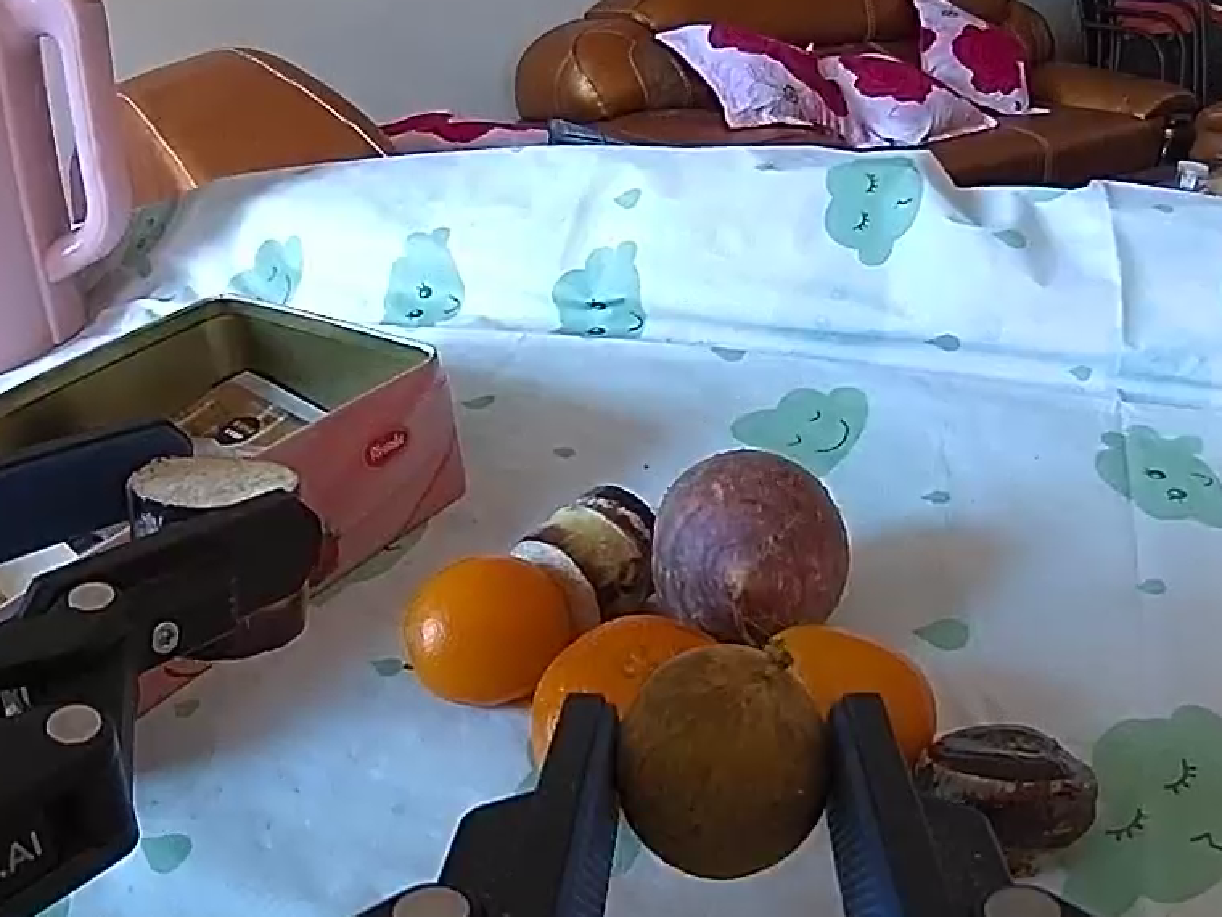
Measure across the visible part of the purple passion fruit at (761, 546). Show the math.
Physical size ~ 4.6 cm
Edge pixels: (650, 546), (849, 546)
Apparent size = 849 - 650 = 199 px
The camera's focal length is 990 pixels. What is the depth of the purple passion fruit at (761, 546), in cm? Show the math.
Distance from the camera = focal length * physical size / apparent size = 990 * 4.6 / 199 = 22.9 cm
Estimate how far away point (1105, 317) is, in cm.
36.0
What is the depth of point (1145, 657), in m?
0.230
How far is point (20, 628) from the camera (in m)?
0.102
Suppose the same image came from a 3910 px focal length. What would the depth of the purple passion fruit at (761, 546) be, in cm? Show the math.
Distance from the camera = focal length * physical size / apparent size = 3910 * 4.6 / 199 = 90.4 cm
